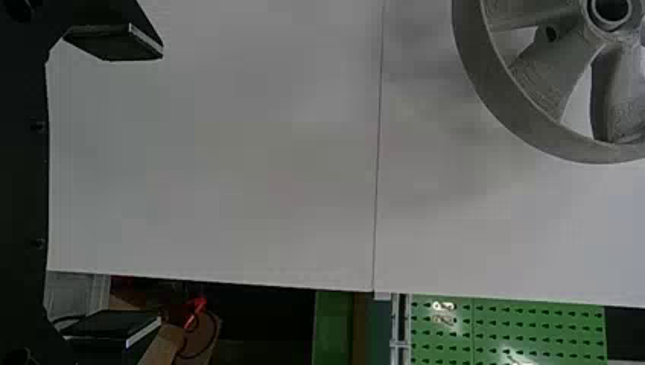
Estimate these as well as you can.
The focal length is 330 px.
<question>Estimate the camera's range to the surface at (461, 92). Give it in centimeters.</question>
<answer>That's 42.3 cm.</answer>
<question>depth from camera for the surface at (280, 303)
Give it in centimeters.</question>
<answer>I'd estimate 132.6 cm.</answer>
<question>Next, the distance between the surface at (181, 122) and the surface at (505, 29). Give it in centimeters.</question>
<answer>38.6 cm or so.</answer>
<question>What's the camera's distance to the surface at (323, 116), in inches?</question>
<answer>Roughly 16.4 in.</answer>
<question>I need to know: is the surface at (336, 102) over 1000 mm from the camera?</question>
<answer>No</answer>
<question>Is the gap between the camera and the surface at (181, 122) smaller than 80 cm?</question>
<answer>Yes</answer>
